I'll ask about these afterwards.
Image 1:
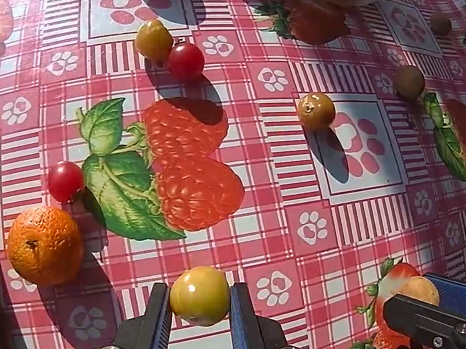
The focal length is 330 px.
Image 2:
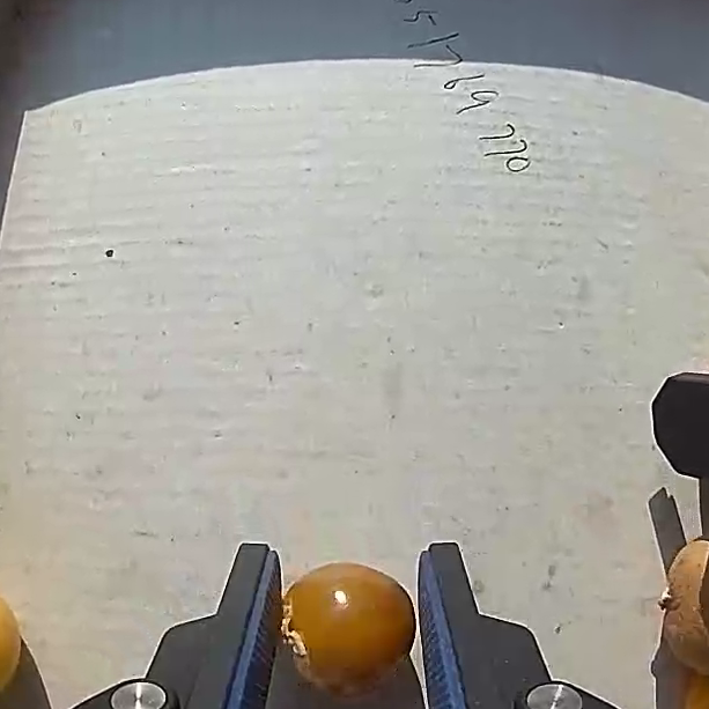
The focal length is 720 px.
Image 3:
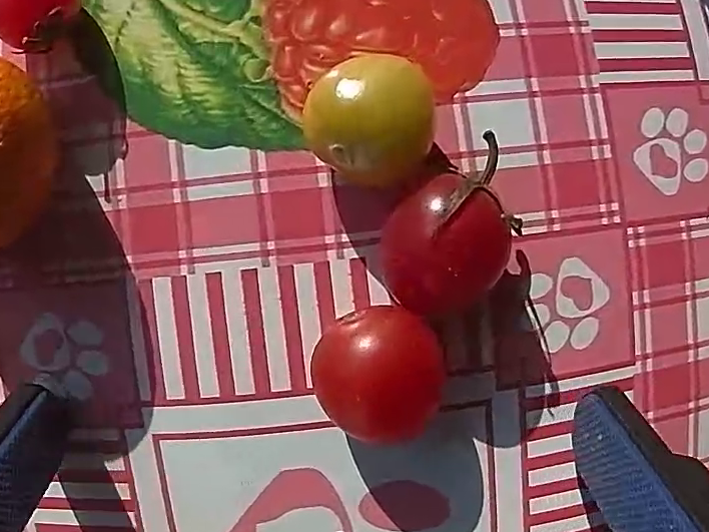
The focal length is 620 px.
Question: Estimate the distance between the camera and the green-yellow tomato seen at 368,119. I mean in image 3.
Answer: 9.5 centimeters

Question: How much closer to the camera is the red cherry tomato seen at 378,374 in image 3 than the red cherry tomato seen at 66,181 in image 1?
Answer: 5.0 centimeters

